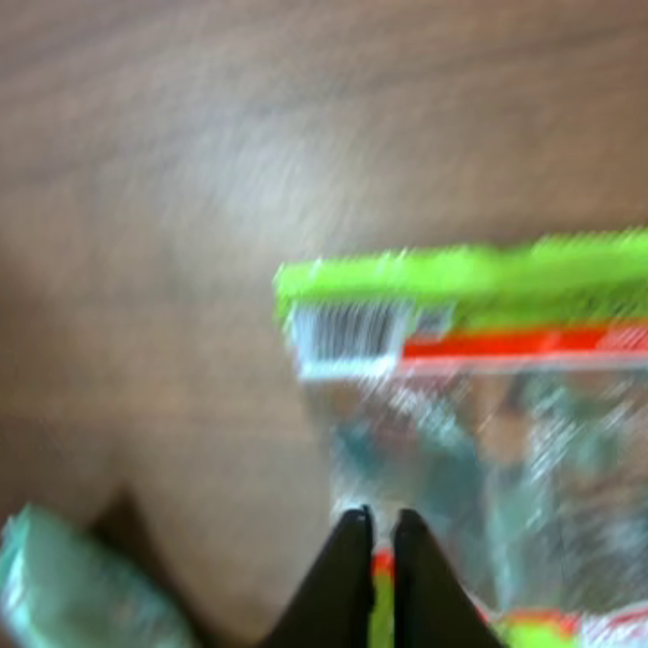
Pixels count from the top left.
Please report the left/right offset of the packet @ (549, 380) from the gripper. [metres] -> 0.047 metres right
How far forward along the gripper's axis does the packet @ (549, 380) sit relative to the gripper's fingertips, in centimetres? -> 7.2 centimetres
